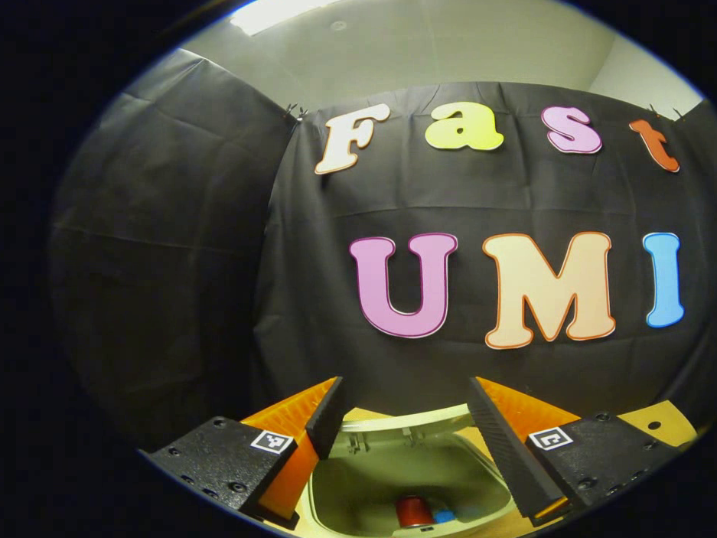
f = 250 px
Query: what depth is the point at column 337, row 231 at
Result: around 71.9 cm
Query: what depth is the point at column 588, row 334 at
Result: around 35.8 cm
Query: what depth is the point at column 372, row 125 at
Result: around 70.0 cm
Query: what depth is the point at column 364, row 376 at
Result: around 66.4 cm
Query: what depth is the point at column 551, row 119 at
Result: around 43.3 cm
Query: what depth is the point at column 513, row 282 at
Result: around 46.9 cm
